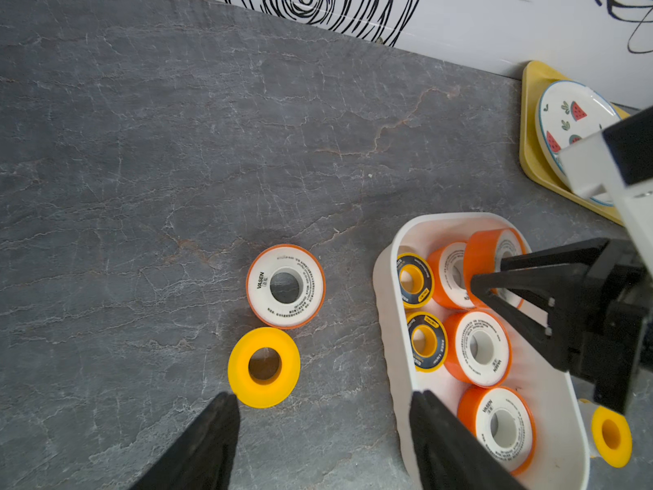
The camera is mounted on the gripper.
The fingertips would draw even with the orange spool at (x=493, y=246) after a forward move of 16 centimetres.
Lining my fingers up with the orange spool at (x=493, y=246) takes a sideways move of 15 centimetres to the right.
